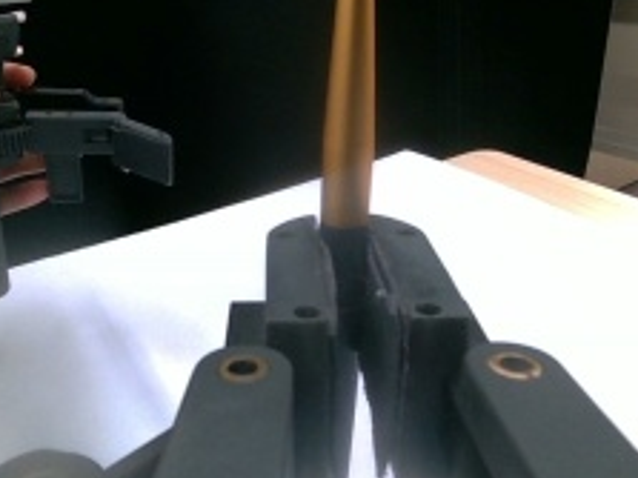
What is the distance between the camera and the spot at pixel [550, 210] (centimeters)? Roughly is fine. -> 48 cm
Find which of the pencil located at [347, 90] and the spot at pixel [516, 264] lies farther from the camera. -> the spot at pixel [516, 264]
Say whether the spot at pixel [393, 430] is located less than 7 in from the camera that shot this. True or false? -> true
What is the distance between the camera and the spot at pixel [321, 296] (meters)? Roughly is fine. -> 0.08 m
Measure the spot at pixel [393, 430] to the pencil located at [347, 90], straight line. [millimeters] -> 48 mm
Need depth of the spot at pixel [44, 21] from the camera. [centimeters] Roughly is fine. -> 110 cm
